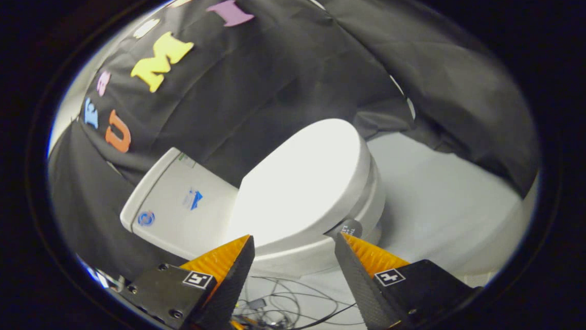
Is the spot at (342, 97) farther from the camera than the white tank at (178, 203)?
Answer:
yes
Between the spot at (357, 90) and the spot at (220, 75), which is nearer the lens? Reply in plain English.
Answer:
The nearer one is the spot at (220, 75).
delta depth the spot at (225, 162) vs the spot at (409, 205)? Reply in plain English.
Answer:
I'd say 519 millimetres.
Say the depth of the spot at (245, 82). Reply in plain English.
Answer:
Roughly 786 millimetres from the viewpoint.
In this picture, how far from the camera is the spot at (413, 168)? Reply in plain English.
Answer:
646 millimetres from the camera.
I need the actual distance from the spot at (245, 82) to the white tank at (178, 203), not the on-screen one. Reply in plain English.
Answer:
Straight line: 767 millimetres.
